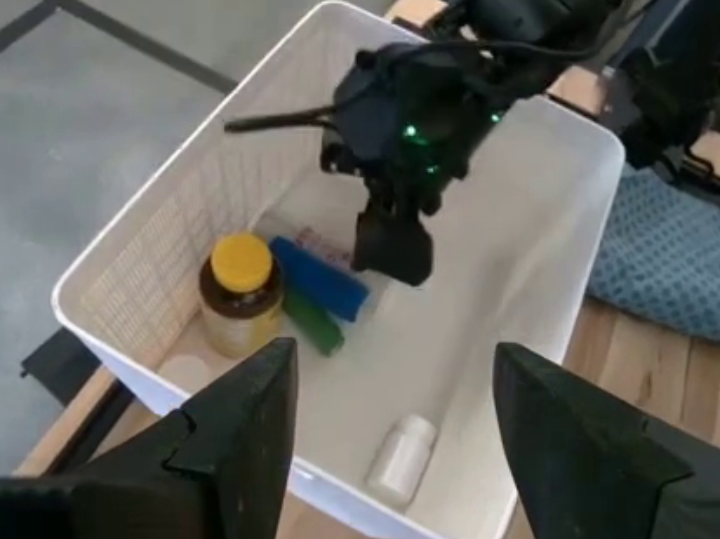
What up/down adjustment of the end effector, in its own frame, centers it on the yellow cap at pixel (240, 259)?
It's 0.091 metres down.

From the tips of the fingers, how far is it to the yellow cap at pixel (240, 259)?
My estimate: 0.363 metres.

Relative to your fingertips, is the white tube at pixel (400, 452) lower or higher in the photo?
The white tube at pixel (400, 452) is lower in the photo.

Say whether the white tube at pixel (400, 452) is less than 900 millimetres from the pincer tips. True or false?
True

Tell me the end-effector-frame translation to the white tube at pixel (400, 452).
You'd move 0.031 metres right, 0.268 metres down and 0.322 metres forward.

